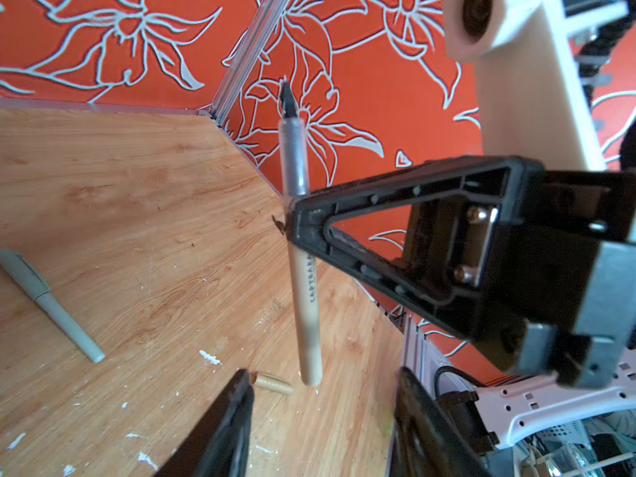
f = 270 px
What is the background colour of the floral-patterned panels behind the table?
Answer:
Red-orange
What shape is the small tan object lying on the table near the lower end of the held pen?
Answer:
It is a short cylinder.
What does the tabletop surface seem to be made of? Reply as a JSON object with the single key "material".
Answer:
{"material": "wood"}
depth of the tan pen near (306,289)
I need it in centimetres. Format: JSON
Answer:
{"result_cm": 11.4}
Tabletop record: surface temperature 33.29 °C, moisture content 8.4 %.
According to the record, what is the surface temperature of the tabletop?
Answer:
The tabletop's surface temperature is 33.29 °C.
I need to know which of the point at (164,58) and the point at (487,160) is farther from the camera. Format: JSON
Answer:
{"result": "point at (164,58)"}
